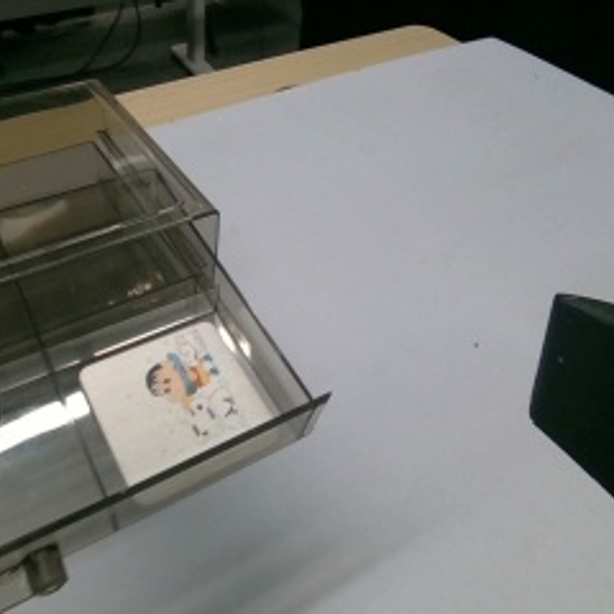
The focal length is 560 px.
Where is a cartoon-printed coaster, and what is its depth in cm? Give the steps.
Position in the image: (177, 400)
Edge pixels: (104, 428), (238, 366)
Apparent size = √((238 - 104)² + (428 - 366)²) = 148 px
Actual size ≈ 5.5 cm
Distance = focal length × actual size / apparent size = 560 × 5.5 / 148 = 20.8 cm
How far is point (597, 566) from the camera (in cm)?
24.1
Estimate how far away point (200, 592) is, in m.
0.228
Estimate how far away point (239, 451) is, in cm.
17.8
